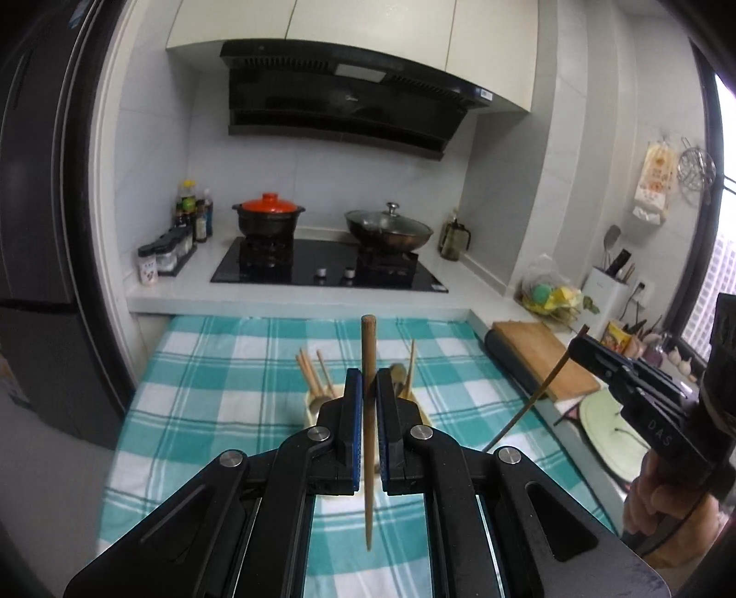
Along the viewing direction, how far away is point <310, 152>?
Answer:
roughly 40.7 in
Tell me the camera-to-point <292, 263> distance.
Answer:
roughly 35.7 in
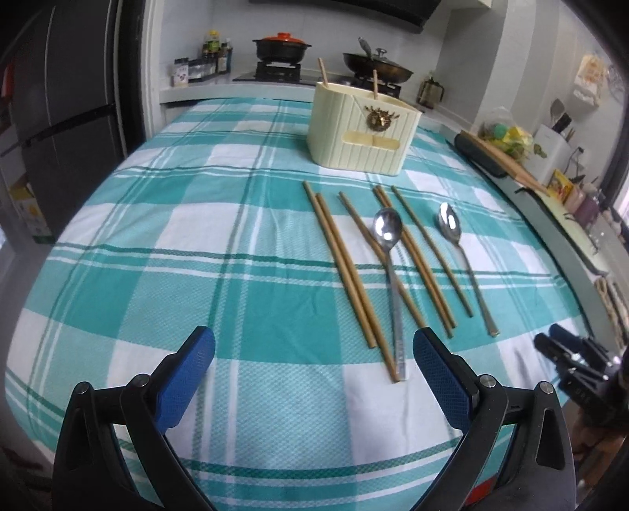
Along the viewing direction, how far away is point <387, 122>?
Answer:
roughly 12.1 in
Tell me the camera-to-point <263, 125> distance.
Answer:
roughly 18.4 in
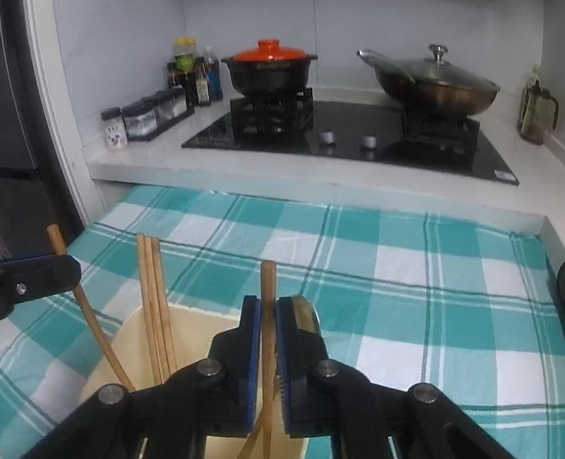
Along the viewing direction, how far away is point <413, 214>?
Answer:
roughly 20.4 in
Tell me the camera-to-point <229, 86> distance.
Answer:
roughly 41.7 in
